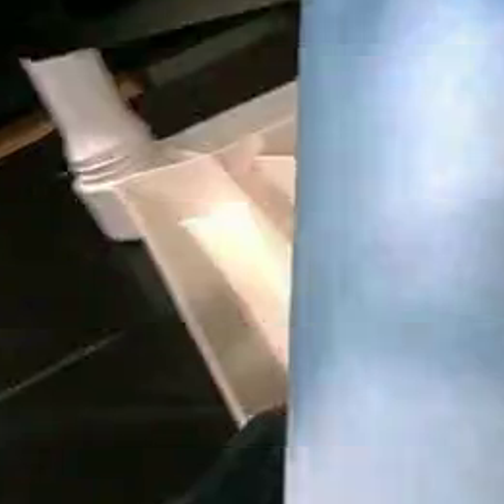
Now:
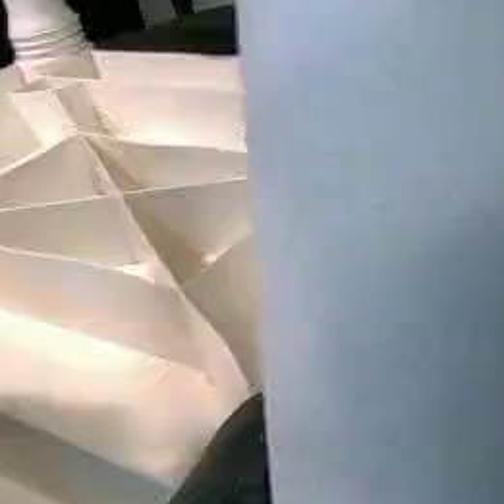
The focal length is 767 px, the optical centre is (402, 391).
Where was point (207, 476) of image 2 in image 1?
on the gripper
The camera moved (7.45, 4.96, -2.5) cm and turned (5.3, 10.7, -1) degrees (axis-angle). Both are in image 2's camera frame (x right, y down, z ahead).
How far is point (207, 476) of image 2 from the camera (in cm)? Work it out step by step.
Match in image 1: it moves with the camera, so can't triangulate
Estimated depth ≈ 8.3 cm
